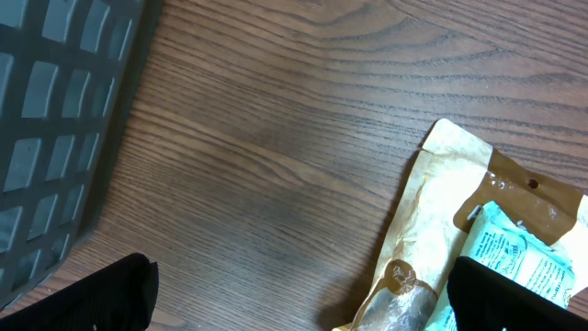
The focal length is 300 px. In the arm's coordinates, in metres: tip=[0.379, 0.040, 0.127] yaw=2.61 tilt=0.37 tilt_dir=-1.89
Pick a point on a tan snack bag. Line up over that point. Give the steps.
Tan snack bag: at (464, 176)
Where the gripper would land: (308, 192)
Error right in the picture ≈ 0.108 m
Error up in the picture ≈ 0.018 m
Picture right, in the arm's axes = (cos(yaw), sin(yaw)) = (cos(2.61), sin(2.61)) = (-0.862, 0.507)
Picture up, in the arm's axes = (-sin(yaw), cos(yaw)) = (-0.507, -0.862)
Move = error right * picture right + error up * picture up = 0.108 * (-0.862, 0.507) + 0.018 * (-0.507, -0.862) = (-0.102, 0.039) m
Goal = tip + move = (0.379, 0.040) + (-0.102, 0.039) = (0.277, 0.079) m
Length of the move = sqrt((-0.102)^2 + 0.039^2) = 0.109 m
Lined up already (within 0.02 m)? 0.109 >= 0.02, so no
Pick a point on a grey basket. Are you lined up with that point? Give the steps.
Grey basket: at (70, 39)
Where the gripper would land: (308, 192)
Error right in the picture ≈ -0.114 m
Error up in the picture ≈ 0.089 m
Picture right, in the arm's axes = (cos(yaw), sin(yaw)) = (cos(2.61), sin(2.61)) = (-0.862, 0.507)
Picture up, in the arm's axes = (-sin(yaw), cos(yaw)) = (-0.507, -0.862)
Move = error right * picture right + error up * picture up = -0.114 * (-0.862, 0.507) + 0.089 * (-0.507, -0.862) = (0.053, -0.135) m
Goal = tip + move = (0.379, 0.040) + (0.053, -0.135) = (0.432, -0.095) m
Length of the move = sqrt(0.053^2 + (-0.135)^2) = 0.145 m
Lined up (within 0.02 m)? 0.145 >= 0.02, so no
